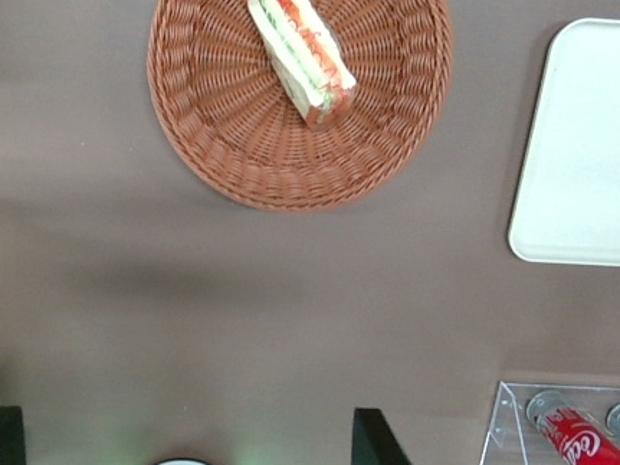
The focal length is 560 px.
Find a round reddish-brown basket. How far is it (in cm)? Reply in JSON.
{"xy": [202, 102], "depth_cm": 58.9}
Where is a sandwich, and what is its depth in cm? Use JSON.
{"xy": [304, 46], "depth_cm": 48.8}
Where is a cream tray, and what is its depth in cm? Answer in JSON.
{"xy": [612, 146], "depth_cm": 61.5}
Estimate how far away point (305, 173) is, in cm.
60.4
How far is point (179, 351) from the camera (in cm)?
70.0
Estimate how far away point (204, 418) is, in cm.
73.1
